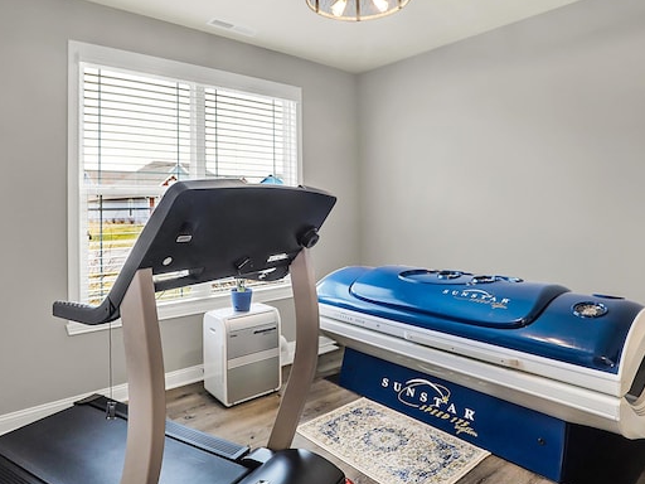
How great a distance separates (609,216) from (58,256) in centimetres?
346

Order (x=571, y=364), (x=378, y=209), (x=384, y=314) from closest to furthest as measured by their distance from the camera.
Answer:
(x=571, y=364), (x=384, y=314), (x=378, y=209)

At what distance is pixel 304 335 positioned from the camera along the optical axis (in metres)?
1.76

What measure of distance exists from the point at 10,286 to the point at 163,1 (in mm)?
1985

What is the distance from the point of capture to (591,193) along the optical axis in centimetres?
290

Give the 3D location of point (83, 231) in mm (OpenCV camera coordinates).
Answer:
(-1538, -71, 2915)

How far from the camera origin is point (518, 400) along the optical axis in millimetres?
2194

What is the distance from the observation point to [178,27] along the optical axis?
3262 mm

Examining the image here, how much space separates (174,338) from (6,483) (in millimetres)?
1658

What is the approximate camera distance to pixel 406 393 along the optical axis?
9.11ft

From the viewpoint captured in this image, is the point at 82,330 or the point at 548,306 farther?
the point at 82,330

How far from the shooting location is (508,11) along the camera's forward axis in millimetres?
3065

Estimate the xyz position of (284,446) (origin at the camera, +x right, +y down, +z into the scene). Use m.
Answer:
(-0.15, 0.81, 1.81)

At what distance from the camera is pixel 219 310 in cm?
323

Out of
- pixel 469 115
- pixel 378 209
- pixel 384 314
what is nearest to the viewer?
pixel 384 314

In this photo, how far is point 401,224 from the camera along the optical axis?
4117 millimetres

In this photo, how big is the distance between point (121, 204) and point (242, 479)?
7.01 feet

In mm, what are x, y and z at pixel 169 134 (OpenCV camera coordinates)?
(-1114, -786, 3273)

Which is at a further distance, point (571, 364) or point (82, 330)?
point (82, 330)

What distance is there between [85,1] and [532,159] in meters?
3.17

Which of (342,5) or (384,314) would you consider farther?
(384,314)

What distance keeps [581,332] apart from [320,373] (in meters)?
2.02

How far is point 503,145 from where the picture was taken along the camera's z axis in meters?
3.36
